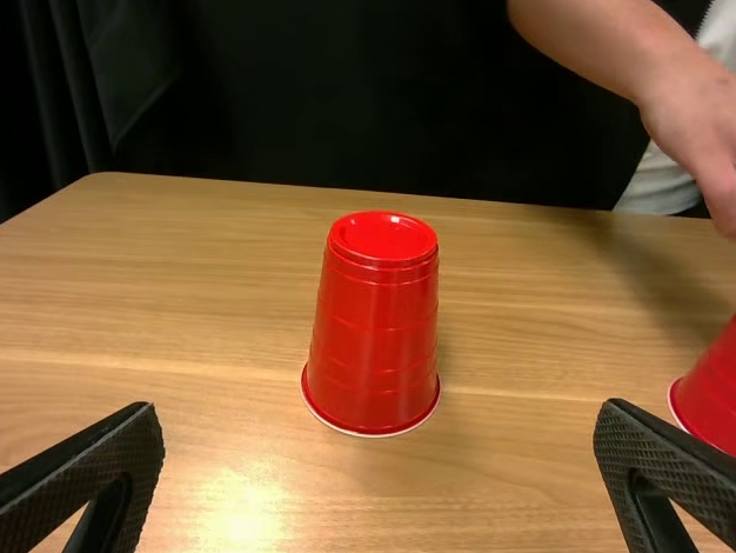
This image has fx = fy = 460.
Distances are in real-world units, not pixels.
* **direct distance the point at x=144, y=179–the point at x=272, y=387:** 42.4 centimetres
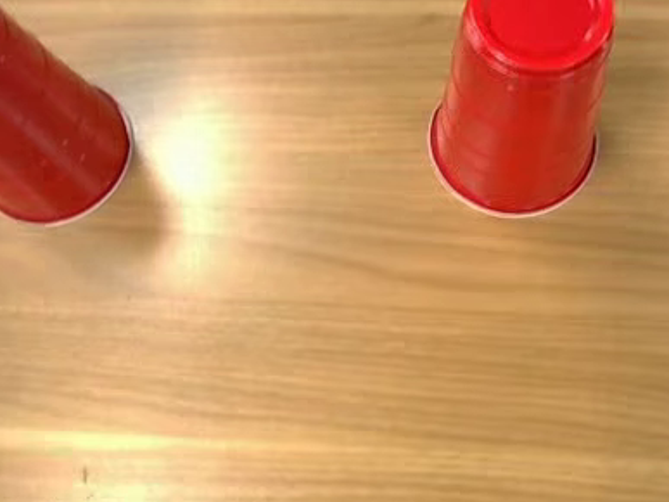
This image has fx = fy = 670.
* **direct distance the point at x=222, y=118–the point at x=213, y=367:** 15.3 centimetres
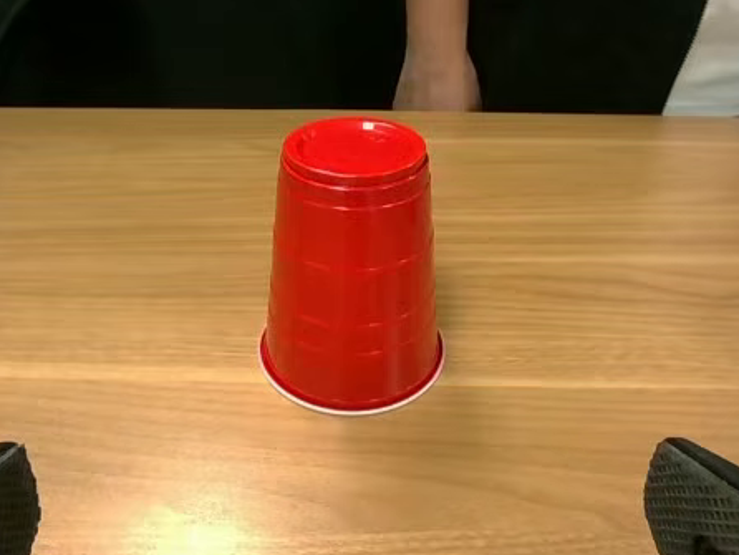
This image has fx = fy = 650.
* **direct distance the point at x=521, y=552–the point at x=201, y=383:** 16.2 centimetres
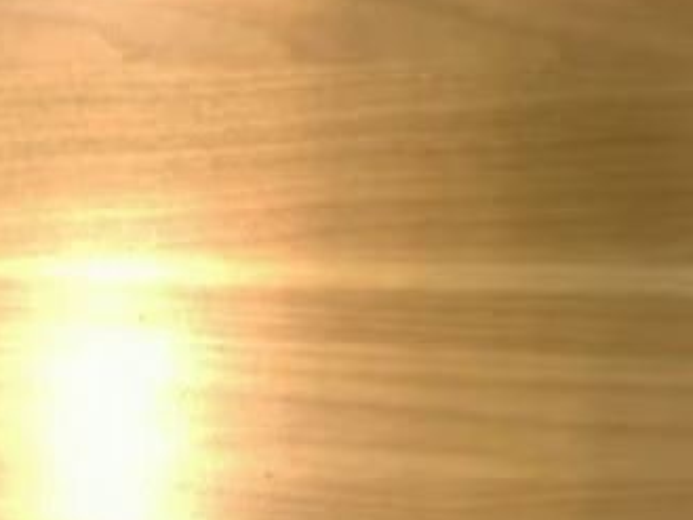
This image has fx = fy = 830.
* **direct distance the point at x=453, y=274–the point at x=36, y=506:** 19.2 centimetres
